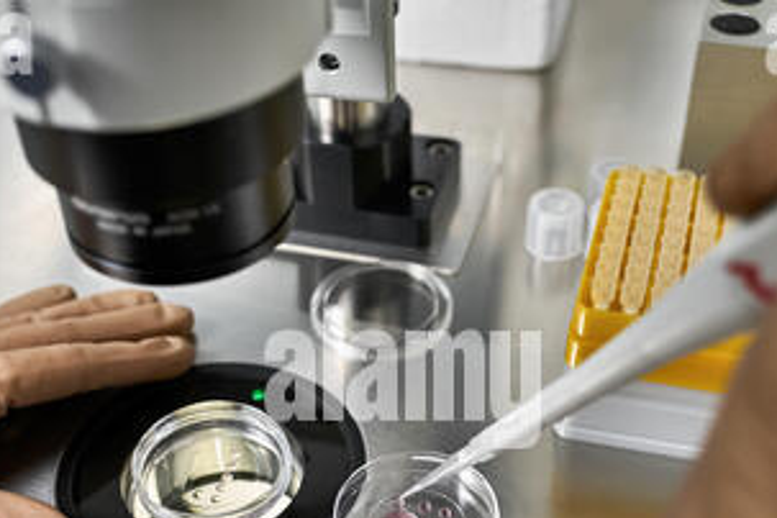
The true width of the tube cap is 2.0 cm.
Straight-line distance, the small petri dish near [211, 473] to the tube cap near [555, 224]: 15.3 cm.
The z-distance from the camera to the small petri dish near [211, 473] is 51.2 cm.
